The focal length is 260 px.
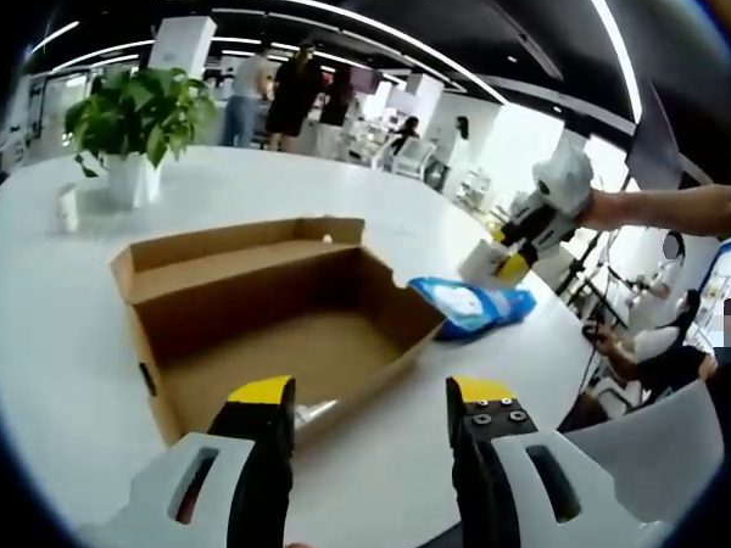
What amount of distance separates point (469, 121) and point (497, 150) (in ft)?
3.536

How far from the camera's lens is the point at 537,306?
0.581 meters

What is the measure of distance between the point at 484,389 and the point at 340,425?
0.624 ft

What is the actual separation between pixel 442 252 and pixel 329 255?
409 mm

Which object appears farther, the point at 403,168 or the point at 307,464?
the point at 403,168

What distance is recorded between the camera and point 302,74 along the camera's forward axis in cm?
200.2

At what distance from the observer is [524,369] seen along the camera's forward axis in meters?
0.370

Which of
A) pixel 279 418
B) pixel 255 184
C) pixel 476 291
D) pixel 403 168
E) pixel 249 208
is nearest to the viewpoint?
pixel 279 418

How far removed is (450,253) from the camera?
0.654 meters

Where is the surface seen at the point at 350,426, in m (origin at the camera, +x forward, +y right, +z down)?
(0.233, -0.017, 0.158)

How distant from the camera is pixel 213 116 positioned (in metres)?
0.422

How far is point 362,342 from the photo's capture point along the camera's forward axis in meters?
0.325

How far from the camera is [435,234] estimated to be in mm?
732

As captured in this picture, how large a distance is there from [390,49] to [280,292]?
609.9cm

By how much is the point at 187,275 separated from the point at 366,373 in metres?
0.233

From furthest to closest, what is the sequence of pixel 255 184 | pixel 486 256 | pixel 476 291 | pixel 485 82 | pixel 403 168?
pixel 485 82 > pixel 403 168 > pixel 255 184 > pixel 476 291 > pixel 486 256

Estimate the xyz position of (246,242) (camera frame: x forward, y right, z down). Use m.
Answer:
(0.377, -0.189, -0.048)

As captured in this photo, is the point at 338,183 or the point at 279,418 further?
the point at 338,183

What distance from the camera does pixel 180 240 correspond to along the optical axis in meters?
0.293

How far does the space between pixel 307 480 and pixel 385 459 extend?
0.082 meters

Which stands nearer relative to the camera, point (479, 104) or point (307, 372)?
point (307, 372)

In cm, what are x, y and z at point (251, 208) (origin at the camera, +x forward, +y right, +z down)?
(51.6, -25.1, -14.1)

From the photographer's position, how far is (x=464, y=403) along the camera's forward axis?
0.085 metres
